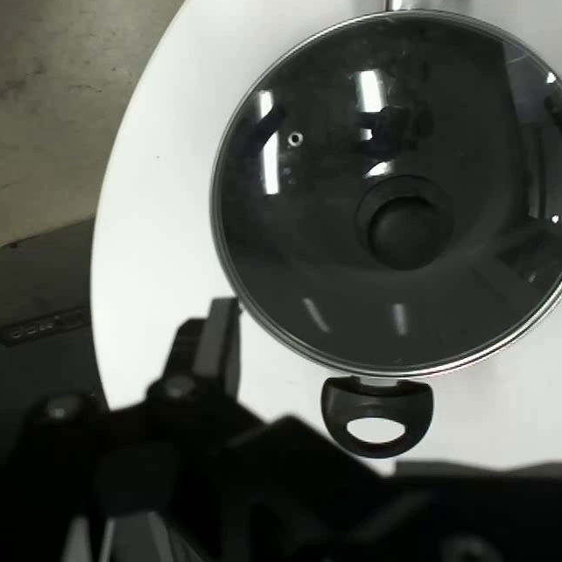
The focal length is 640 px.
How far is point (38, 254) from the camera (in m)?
1.224
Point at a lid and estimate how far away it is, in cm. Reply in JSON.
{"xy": [319, 264], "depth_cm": 44.5}
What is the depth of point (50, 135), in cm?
129.1
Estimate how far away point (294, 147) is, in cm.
41.5
